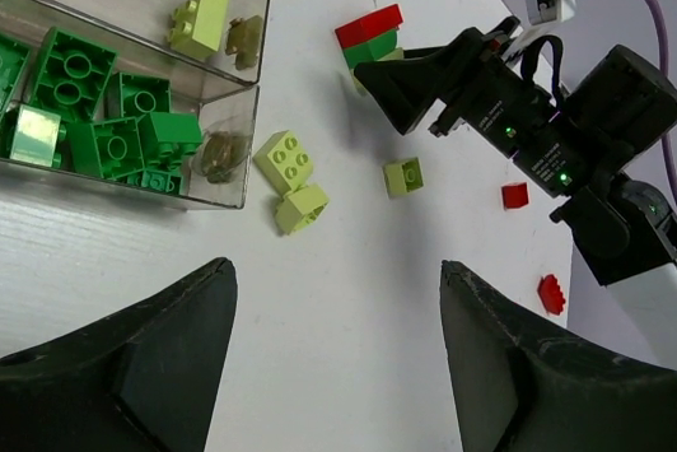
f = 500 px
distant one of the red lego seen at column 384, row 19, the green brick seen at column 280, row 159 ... The red lego
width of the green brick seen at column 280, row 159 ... 36 millimetres
